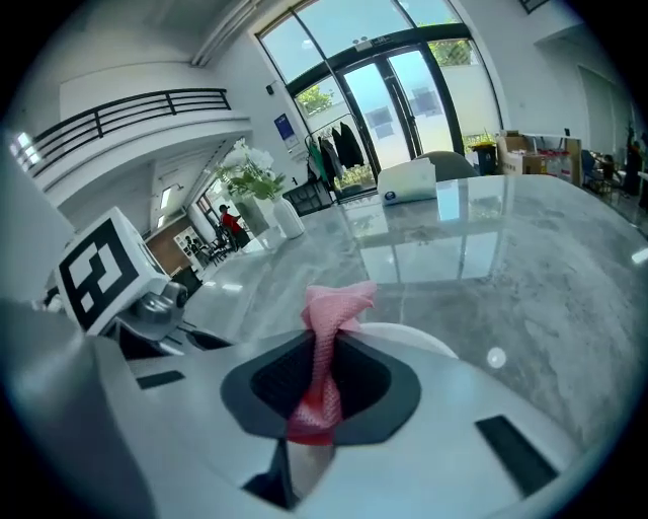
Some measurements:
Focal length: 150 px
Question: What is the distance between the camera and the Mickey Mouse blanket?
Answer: The camera can't see the Mickey Mouse blanket from here.

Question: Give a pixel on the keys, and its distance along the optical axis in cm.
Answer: I can't tell, because I don't see any keys.

Question: checking depth order, pixel 190,234 or the pink cloth nearer the camera?
Answer: Looking at pixel 190,234 and the pink cloth, what sits nearer the lens is the pink cloth.

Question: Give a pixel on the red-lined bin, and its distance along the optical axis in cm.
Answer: I'd need a view that shows the red-lined bin, and this one doesn't.

